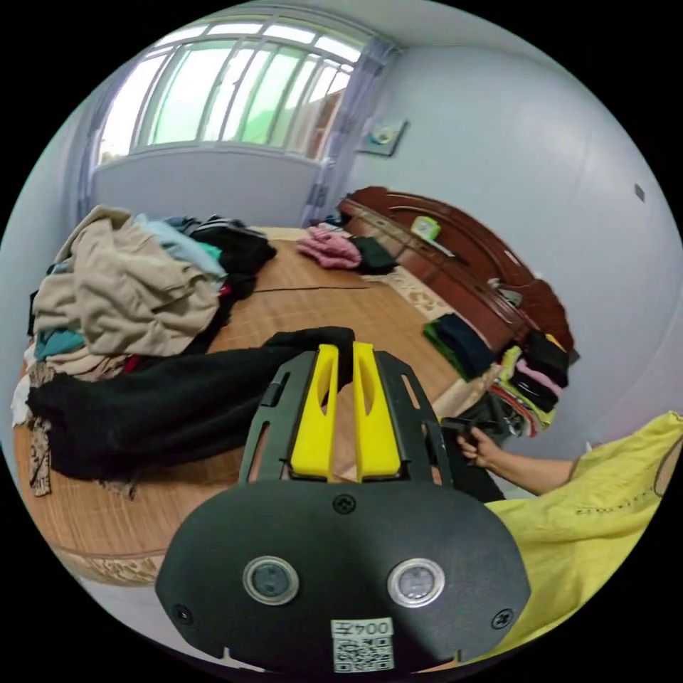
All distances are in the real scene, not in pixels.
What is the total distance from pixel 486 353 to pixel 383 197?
1821 millimetres

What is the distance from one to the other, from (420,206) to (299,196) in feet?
4.990

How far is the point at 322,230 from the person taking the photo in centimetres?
119.1

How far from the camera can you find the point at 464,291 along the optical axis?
123.1cm

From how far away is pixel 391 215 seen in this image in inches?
67.03

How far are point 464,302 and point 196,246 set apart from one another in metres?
1.511

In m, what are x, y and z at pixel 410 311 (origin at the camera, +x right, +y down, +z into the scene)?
(0.432, -0.227, 1.237)

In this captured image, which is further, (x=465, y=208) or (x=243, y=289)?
(x=465, y=208)

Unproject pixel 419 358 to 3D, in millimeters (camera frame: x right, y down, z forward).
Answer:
(363, 55, 912)

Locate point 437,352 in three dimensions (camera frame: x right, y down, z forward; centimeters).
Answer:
(50.8, 3.2, 100.5)

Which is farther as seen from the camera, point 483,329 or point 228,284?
point 483,329

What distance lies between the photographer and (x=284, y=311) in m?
0.821

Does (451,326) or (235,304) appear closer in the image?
(235,304)

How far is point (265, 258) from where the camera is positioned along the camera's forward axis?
1.022 metres

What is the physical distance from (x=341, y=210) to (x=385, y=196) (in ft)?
1.794

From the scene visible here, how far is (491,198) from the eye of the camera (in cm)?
103.2

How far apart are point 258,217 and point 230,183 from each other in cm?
55.0

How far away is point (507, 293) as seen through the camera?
1090mm

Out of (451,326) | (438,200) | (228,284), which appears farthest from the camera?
(438,200)

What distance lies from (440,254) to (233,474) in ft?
5.638

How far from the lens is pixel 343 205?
198.8cm

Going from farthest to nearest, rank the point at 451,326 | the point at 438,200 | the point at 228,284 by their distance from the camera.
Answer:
the point at 438,200
the point at 451,326
the point at 228,284

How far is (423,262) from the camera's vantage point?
142.0 cm
